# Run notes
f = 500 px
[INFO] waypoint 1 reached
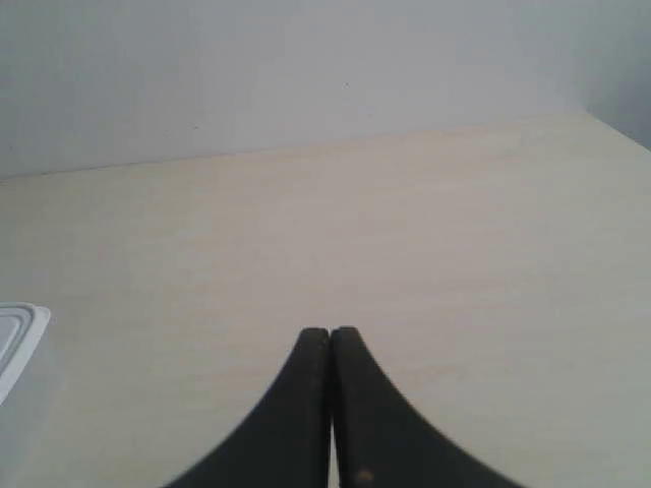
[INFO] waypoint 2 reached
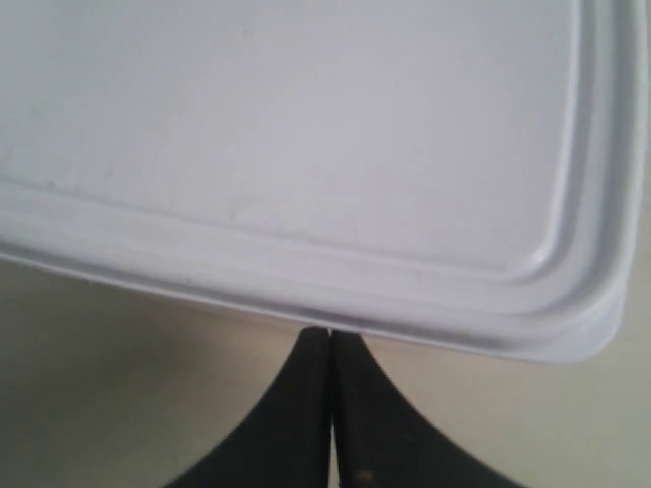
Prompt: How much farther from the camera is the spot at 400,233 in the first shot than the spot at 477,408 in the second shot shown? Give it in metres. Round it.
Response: 0.34 m

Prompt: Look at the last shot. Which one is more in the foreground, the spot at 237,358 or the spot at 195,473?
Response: the spot at 195,473

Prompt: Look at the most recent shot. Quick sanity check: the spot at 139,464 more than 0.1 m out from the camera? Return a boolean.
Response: true

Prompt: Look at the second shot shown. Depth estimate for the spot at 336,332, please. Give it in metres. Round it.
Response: 0.11 m

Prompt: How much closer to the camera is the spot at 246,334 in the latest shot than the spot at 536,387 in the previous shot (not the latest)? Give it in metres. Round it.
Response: 0.16 m

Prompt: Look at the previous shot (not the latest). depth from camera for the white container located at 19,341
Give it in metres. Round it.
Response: 0.32 m

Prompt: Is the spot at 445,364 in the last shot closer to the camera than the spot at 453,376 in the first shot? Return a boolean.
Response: true

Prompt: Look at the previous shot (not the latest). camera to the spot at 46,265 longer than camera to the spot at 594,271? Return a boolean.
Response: true

